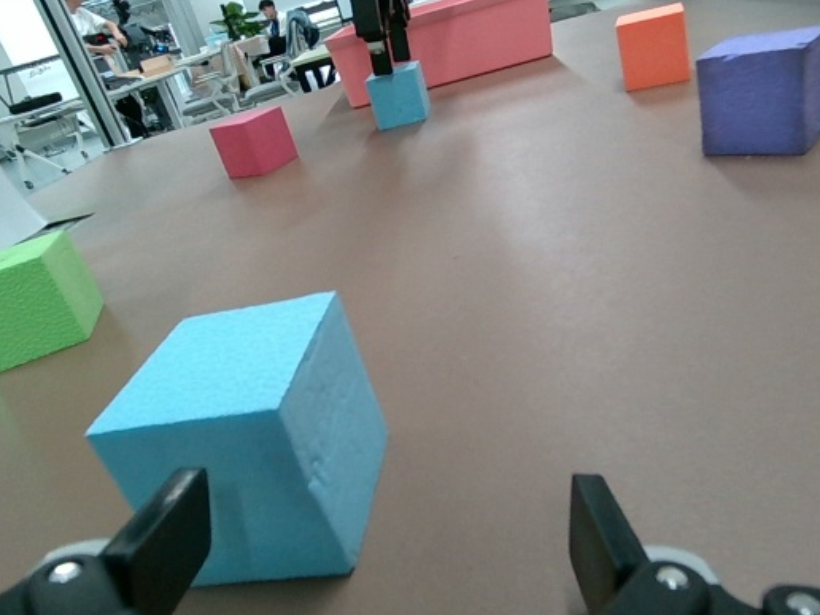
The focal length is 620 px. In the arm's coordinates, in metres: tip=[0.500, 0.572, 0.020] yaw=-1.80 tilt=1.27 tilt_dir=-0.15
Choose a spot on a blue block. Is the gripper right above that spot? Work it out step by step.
Blue block: at (253, 394)
Spot straight below the gripper: (425, 559)
Error right in the image ≈ -0.029 m
Error up in the image ≈ 0.007 m
Image right, in the arm's axes = (cos(yaw), sin(yaw)) = (cos(-1.80), sin(-1.80)) = (-0.227, -0.974)
Image up, in the arm's axes = (-sin(yaw), cos(yaw)) = (0.974, -0.227)
Move = error right × image right + error up × image up = -0.029 × (-0.227, -0.974) + 0.007 × (0.974, -0.227) = (0.013, 0.027) m
Target = tip + move = (0.500, 0.572) + (0.013, 0.027) = (0.513, 0.599) m
Length of the move = √(0.013² + 0.027²) = 0.030 m
Lined up (within 0.02 m)? 0.030 ≥ 0.02, so no
